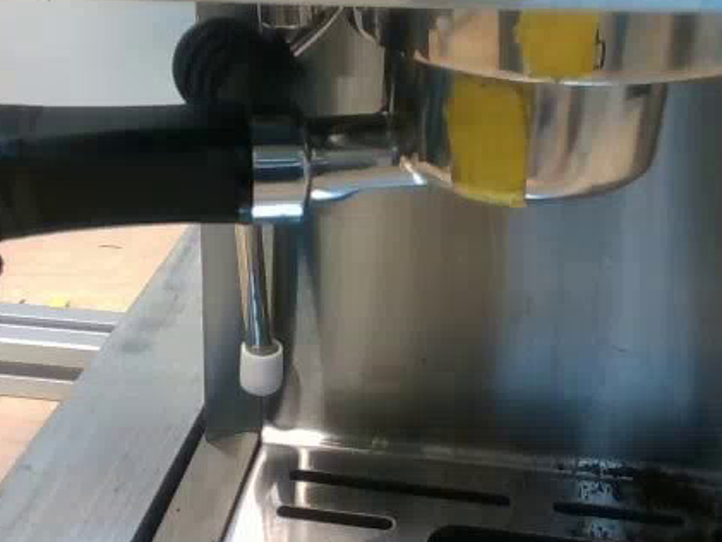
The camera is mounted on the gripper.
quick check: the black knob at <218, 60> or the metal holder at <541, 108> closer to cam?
the metal holder
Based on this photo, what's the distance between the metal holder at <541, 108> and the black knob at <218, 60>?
around 10.0 centimetres
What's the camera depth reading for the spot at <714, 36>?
around 17.3 centimetres
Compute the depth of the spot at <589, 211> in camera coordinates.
around 28.8 centimetres
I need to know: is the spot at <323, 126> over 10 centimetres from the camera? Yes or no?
yes
